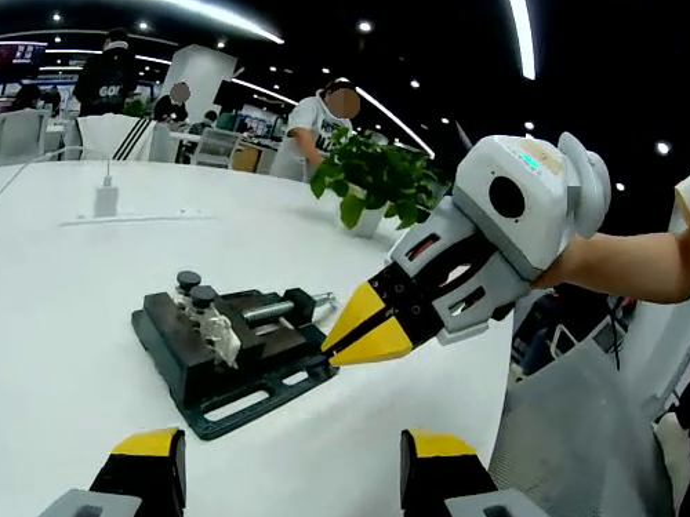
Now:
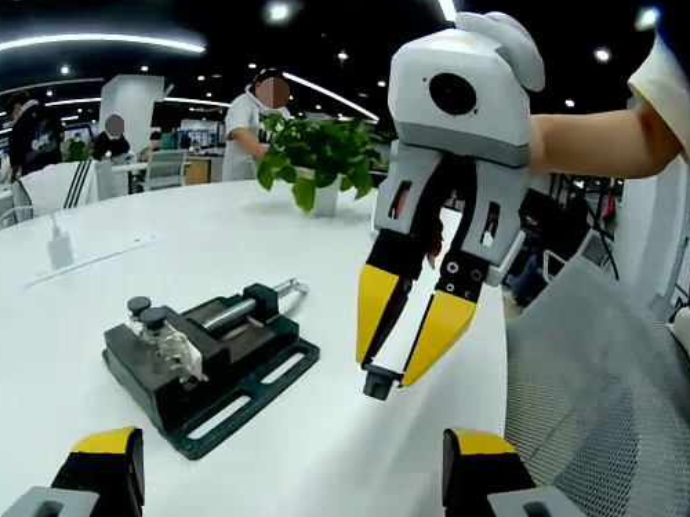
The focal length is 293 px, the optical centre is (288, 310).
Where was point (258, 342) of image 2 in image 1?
[289, 344]
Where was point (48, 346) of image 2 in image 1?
[77, 291]
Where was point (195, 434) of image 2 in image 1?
[211, 416]
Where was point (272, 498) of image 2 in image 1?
[272, 491]
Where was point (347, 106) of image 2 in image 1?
[406, 134]
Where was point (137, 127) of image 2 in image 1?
[200, 100]
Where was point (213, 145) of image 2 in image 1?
[266, 136]
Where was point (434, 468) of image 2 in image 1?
hidden
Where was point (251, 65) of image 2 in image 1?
[325, 70]
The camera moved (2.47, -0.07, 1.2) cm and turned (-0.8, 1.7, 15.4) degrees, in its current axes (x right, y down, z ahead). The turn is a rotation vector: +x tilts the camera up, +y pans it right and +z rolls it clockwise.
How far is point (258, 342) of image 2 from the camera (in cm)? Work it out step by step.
In image 1: (289, 344)
Lens distortion: small
With the camera's turn undone = (289, 344) rotated by (0.8, -1.7, -15.4) degrees = (289, 340)
Disparity in x = 289 - 258 = 31 px
Pixels from centre = 289 - 288 = 1 px
Depth = (focal length × move right - pixels from centre × move ahead) / disparity = (293 × 2.47 - 1 × 1.2) / 31 = (723.71 - 1.2) / 31 = 722.51 / 31 = 23.3 cm
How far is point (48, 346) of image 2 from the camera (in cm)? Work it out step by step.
In image 1: (77, 291)
Lens distortion: too large to triangulate
Depth by eye ≈ 22.3 cm
